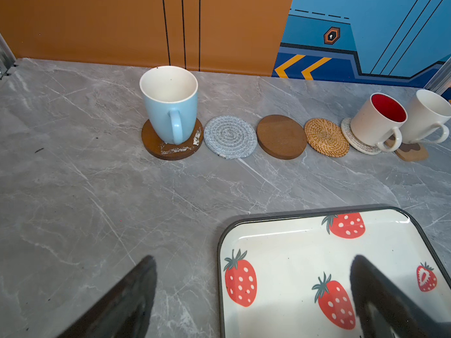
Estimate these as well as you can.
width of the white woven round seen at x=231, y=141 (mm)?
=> 103 millimetres
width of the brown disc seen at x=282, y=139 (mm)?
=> 107 millimetres
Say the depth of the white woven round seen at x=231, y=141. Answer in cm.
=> 42.8 centimetres
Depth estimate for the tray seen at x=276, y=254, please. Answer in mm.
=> 322 millimetres
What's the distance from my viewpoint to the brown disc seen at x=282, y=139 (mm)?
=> 453 millimetres
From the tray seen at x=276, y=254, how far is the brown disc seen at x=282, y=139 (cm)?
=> 21.0 centimetres
